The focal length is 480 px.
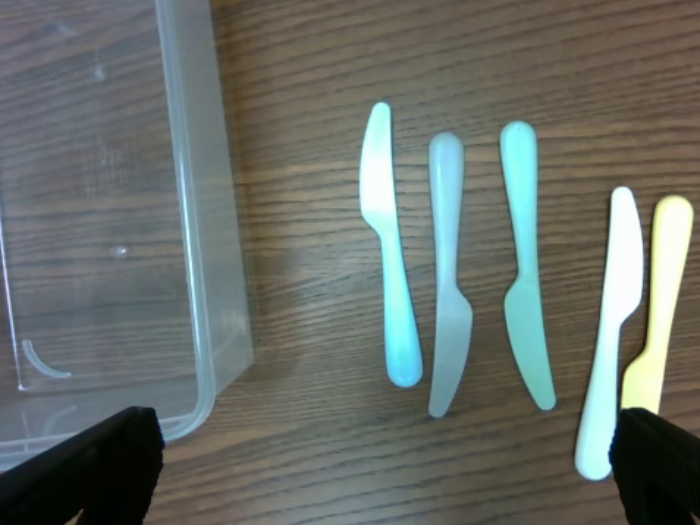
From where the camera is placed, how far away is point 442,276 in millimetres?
292

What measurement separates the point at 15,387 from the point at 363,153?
0.910 feet

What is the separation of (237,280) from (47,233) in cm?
14.0

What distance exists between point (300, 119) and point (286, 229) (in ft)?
0.23

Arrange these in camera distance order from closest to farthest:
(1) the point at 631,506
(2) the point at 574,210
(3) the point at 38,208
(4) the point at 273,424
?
(1) the point at 631,506, (2) the point at 574,210, (4) the point at 273,424, (3) the point at 38,208

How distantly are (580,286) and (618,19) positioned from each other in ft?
0.55

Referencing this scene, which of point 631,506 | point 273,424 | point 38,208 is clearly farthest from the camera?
point 38,208

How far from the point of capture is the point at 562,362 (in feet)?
0.93

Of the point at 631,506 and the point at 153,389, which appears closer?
the point at 631,506

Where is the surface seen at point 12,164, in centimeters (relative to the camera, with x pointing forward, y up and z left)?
(33.2, 6.6, 22.6)

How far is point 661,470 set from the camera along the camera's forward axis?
75 mm

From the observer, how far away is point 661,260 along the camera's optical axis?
0.898 ft

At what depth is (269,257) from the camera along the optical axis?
30.8 cm

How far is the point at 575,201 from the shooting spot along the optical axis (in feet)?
0.93

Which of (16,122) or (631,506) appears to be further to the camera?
(16,122)

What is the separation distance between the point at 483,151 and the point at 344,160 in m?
0.09

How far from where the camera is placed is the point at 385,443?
29.6 cm

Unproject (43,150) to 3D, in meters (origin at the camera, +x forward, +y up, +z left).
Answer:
(0.329, 0.075, 0.205)

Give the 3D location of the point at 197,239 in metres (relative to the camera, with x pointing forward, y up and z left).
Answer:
(0.217, 0.010, 0.068)

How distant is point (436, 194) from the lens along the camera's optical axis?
0.964 ft

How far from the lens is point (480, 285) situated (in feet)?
0.95

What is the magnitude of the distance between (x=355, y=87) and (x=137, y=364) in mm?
228

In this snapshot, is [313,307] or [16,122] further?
[16,122]
